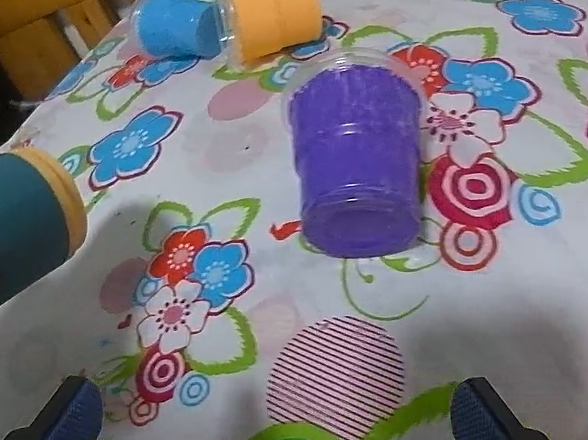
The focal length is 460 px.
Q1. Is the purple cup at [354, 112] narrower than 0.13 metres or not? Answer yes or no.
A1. yes

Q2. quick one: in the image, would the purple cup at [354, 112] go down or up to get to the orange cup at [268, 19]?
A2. up

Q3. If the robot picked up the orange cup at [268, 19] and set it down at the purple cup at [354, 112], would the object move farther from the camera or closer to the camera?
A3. closer

